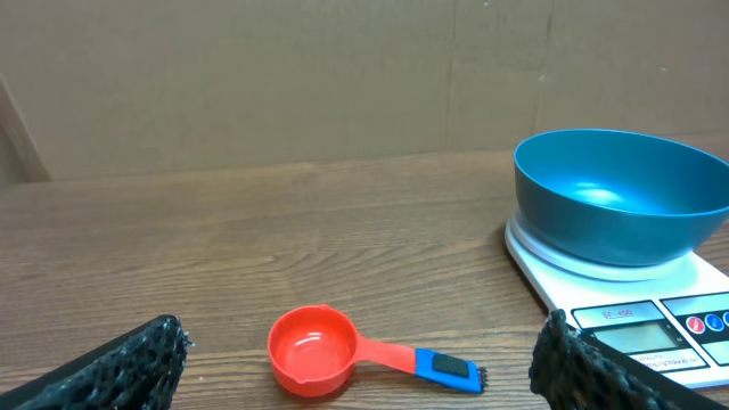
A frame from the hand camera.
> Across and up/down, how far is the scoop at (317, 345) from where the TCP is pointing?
Left by 1 in, down by 6 in.
